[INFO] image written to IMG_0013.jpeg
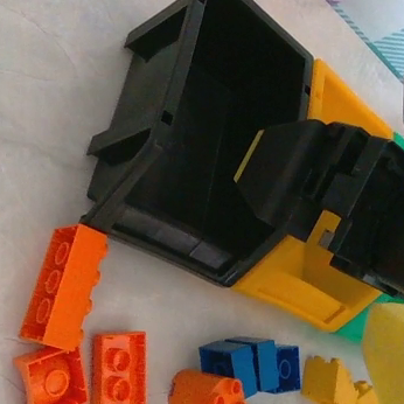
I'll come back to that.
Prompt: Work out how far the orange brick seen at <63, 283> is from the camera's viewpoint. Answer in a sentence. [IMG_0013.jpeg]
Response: The orange brick seen at <63, 283> lies at roughly 23.8 centimeters from the camera.

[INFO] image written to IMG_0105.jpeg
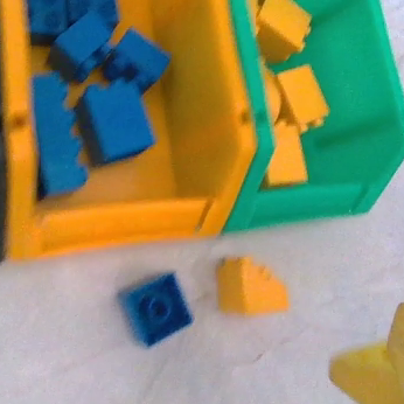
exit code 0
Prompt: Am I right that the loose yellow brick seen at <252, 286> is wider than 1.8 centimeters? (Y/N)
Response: Y

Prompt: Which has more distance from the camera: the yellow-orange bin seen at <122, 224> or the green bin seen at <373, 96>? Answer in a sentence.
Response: Measured from the camera, the farther of the green bin seen at <373, 96> and the yellow-orange bin seen at <122, 224> is the green bin.

